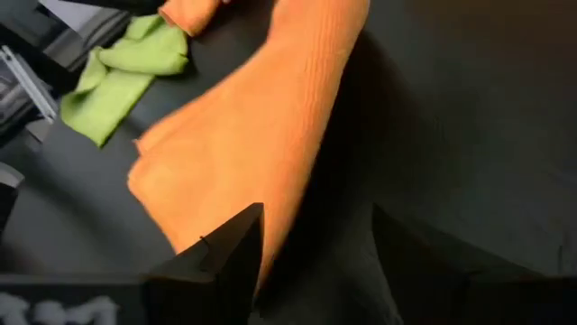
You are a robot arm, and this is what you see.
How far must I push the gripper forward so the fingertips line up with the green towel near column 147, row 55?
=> Looks like 30.2 cm.
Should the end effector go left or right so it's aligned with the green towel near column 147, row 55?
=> Left.
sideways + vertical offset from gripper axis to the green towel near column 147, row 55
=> Move 19.5 cm to the left and 5.5 cm up.
